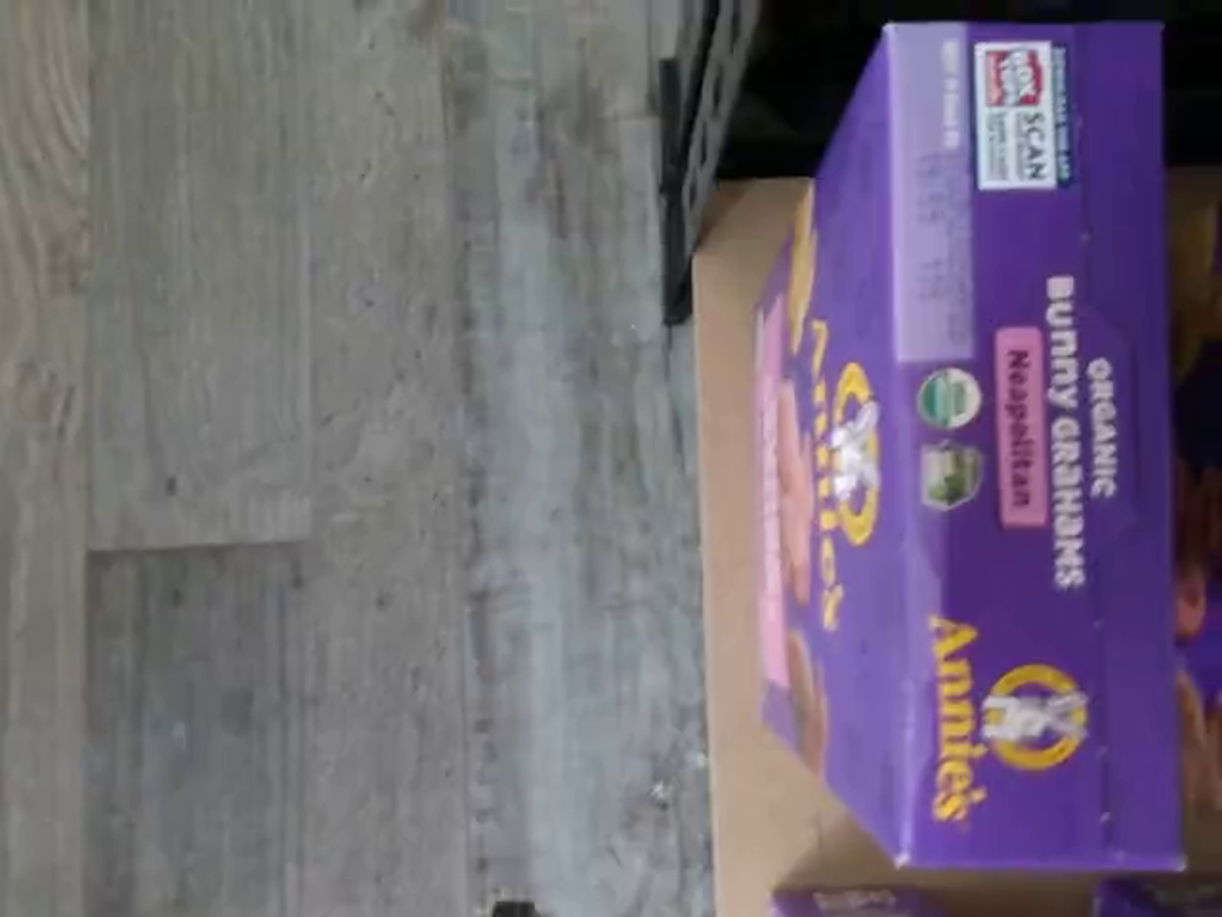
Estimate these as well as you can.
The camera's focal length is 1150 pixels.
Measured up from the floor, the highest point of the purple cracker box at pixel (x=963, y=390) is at 27.7 cm.
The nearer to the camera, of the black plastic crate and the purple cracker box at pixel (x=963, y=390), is the purple cracker box.
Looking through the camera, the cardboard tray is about 37.8 cm away.
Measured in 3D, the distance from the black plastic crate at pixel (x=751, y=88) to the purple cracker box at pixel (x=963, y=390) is 18.3 cm.
